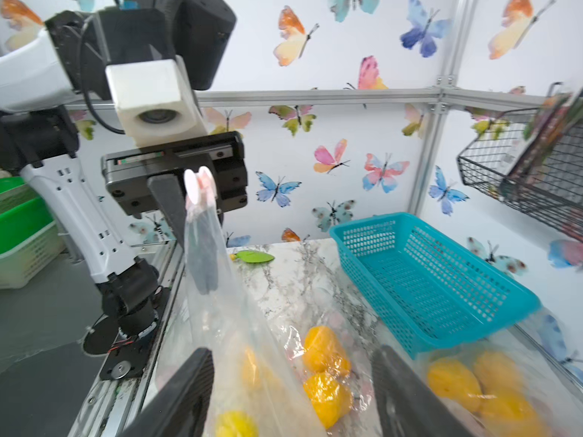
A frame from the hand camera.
Tell me whether the spot at (245, 132) is closer to the camera than the white slider at (198, 182).
=> no
Camera-to-teal basket at (430, 283) range in mm?
=> 624 mm
which one is more distant the spot at (62, 405) or the spot at (272, 93)
=> the spot at (272, 93)
